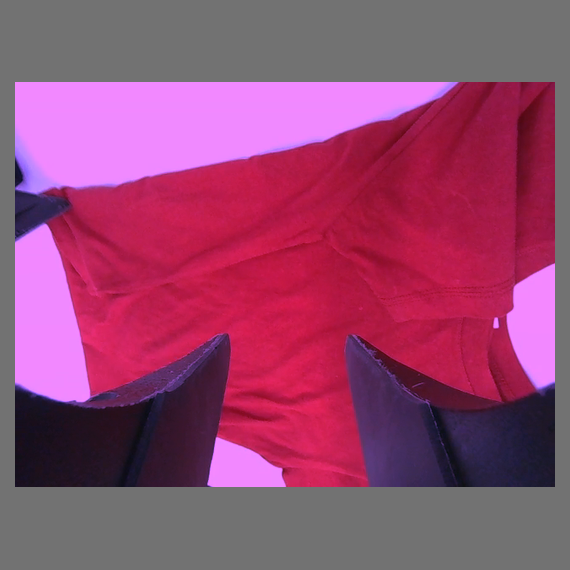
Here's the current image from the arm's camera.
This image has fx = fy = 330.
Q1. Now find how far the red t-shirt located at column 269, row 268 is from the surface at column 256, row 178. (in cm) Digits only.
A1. 8.7

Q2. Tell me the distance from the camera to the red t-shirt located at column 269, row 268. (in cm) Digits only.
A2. 32.6

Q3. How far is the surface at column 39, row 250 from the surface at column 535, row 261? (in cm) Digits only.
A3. 60.2

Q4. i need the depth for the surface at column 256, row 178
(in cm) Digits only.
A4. 30.8

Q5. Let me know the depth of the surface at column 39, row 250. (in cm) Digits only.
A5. 47.1

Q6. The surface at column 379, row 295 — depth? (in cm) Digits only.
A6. 27.1

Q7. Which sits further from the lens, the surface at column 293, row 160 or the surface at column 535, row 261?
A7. surface at column 293, row 160

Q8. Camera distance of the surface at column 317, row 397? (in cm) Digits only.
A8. 33.4

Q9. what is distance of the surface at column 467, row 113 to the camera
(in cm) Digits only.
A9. 21.7

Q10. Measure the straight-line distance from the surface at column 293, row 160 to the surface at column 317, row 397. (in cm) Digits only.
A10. 23.3

